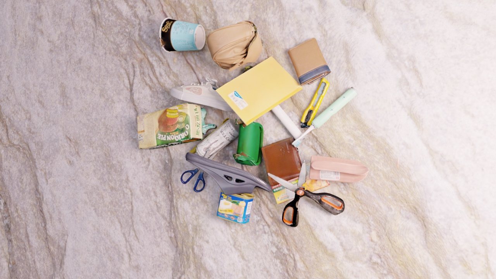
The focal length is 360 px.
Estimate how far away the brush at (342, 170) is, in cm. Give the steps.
Opposite edges: (310, 166), (368, 172)
True span across the view ≈ 14.9 cm
Span in the image = sqrt((368 - 310)^2 + (172 - 166)^2) = 58 px
Depth = focal length * true span / span in the image = 360 * 14.9 / 58 = 92.5 cm
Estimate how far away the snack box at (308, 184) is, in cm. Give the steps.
Opposite edges: (275, 201), (328, 181)
True span across the view ≈ 15.7 cm
Span in the image = sqrt((328 - 275)^2 + (201 - 181)^2) = 57 px
Depth = focal length * true span / span in the image = 360 * 15.7 / 57 = 99.2 cm
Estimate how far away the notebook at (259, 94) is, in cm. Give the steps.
Opposite edges: (231, 108), (288, 72)
True span across the view ≈ 19.1 cm
Span in the image = sqrt((288 - 231)^2 + (108 - 72)^2) = 67 px
Depth = focal length * true span / span in the image = 360 * 19.1 / 67 = 102.6 cm
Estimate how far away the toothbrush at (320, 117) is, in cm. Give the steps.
Opposite edges: (292, 144), (355, 89)
True span across the view ≈ 22.7 cm
Span in the image = sqrt((355 - 292)^2 + (144 - 89)^2) = 84 px
Depth = focal length * true span / span in the image = 360 * 22.7 / 84 = 97.3 cm
